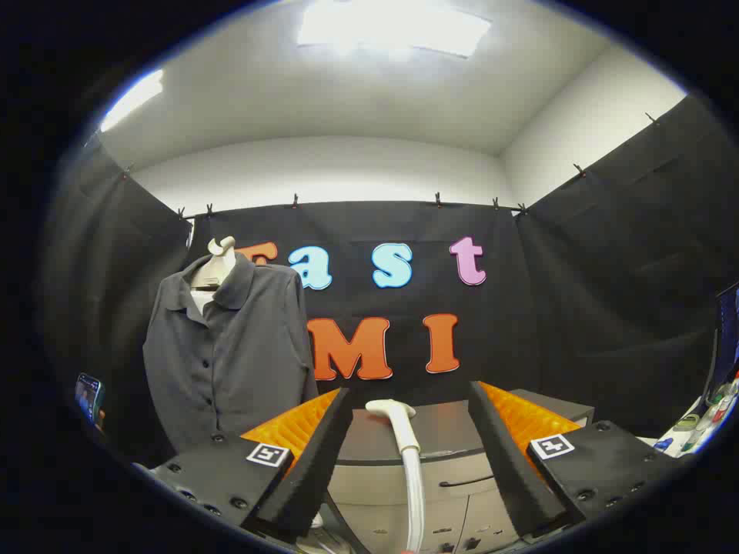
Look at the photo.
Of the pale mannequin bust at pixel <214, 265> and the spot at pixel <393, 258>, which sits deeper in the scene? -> That would be the spot at pixel <393, 258>.
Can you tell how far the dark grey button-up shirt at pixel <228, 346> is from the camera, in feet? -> Around 1.5 feet.
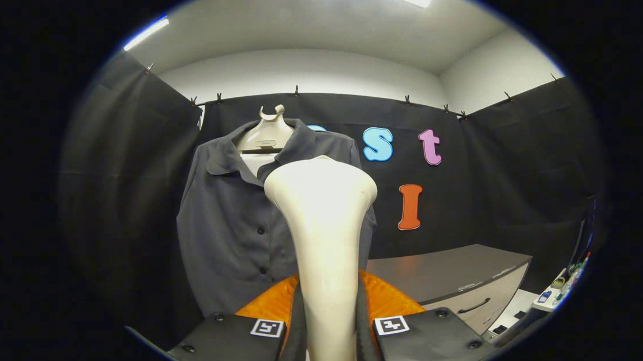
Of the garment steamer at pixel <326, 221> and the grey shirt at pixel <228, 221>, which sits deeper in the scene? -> That would be the grey shirt.
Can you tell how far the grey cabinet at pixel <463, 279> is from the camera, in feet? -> Around 1.0 feet.
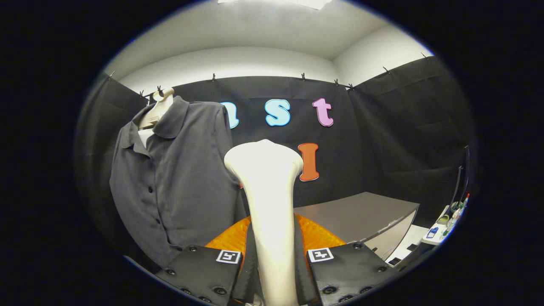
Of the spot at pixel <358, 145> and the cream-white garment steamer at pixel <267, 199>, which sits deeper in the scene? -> That would be the spot at pixel <358, 145>.
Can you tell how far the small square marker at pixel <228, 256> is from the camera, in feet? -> Around 0.2 feet.
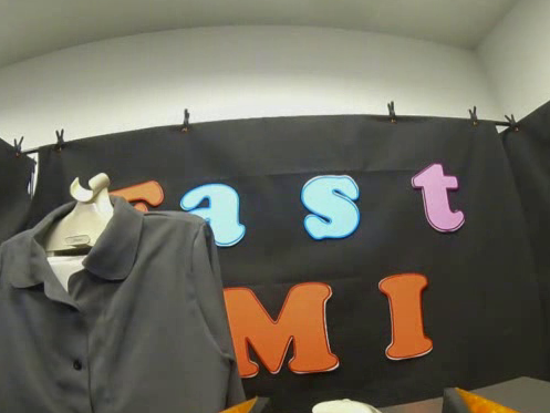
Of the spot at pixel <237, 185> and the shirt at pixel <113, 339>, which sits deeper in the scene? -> That would be the spot at pixel <237, 185>.
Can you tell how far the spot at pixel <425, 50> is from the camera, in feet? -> Around 7.3 feet.
